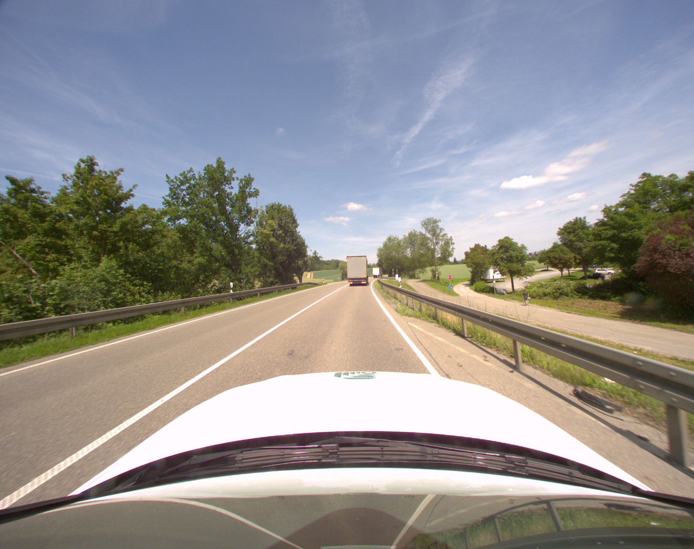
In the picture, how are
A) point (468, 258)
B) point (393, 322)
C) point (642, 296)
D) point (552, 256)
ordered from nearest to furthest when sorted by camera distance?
point (393, 322) < point (642, 296) < point (552, 256) < point (468, 258)

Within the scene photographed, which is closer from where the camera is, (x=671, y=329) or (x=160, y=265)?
(x=160, y=265)

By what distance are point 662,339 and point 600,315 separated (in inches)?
315

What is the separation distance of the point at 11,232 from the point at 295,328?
1424 centimetres

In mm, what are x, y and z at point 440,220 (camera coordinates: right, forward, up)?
(20569, 60604, 12062)

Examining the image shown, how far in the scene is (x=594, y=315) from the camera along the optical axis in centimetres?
2229

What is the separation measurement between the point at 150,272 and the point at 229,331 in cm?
849

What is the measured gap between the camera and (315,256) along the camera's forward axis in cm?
6374

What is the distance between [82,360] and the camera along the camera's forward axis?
5129 mm

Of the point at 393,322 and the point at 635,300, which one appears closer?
the point at 393,322

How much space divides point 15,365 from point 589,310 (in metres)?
34.4

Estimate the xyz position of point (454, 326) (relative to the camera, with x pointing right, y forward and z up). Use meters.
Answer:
(2.62, 6.66, -1.36)

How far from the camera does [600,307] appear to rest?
81.5 feet

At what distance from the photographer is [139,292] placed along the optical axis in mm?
12083

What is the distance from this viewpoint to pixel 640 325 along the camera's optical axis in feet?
60.3

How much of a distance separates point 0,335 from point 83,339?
1.41m

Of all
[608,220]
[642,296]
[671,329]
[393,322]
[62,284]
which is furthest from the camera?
[608,220]

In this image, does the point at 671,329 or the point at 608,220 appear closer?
the point at 671,329

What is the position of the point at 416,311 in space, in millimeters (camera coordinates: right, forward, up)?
(2491, 10073, -1486)

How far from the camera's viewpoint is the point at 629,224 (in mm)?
26270

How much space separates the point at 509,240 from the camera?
3777 cm

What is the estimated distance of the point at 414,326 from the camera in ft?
24.2

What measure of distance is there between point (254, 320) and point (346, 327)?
11.7ft
